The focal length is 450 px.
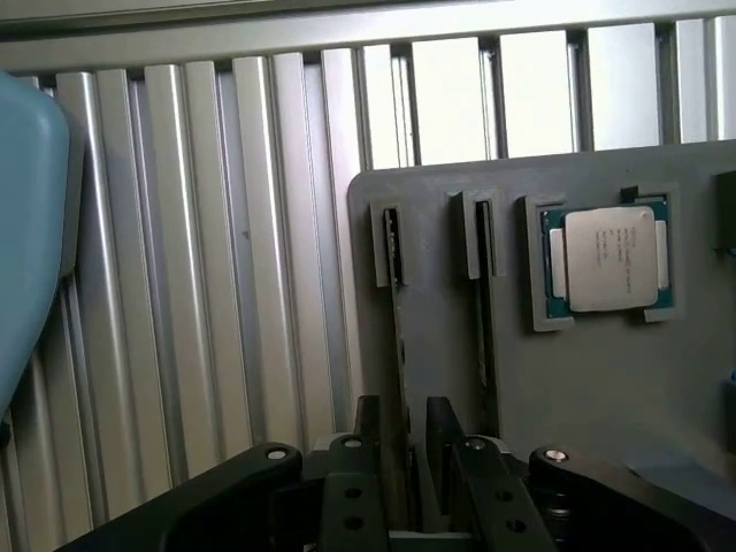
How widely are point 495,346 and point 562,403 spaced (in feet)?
0.178

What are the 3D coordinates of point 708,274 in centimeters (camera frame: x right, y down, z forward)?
(15.2, -0.3, 19.9)

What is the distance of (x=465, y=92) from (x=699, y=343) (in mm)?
155

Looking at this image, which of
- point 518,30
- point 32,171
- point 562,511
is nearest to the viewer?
point 562,511

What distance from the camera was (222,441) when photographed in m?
0.214

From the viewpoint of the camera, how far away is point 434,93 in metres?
0.205

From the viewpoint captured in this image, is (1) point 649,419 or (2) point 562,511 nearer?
(2) point 562,511

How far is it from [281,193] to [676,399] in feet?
0.667

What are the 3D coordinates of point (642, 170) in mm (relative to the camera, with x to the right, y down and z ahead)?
(122, -49, 198)

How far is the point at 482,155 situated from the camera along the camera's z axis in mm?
206

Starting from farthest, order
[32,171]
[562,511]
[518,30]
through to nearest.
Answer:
[518,30], [32,171], [562,511]

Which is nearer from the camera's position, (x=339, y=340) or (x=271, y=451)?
(x=271, y=451)

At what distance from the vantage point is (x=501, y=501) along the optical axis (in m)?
0.081

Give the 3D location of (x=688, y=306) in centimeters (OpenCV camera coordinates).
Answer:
(14.4, 1.1, 20.0)

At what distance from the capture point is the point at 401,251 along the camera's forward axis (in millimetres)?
180

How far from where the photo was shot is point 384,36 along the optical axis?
0.203 meters

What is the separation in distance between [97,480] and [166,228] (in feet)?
0.414

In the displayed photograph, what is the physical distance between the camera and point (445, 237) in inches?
7.88

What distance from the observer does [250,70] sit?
0.674 feet

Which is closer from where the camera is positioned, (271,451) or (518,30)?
(271,451)

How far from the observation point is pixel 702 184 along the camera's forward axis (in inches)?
7.78

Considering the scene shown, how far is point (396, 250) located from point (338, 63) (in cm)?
9.3
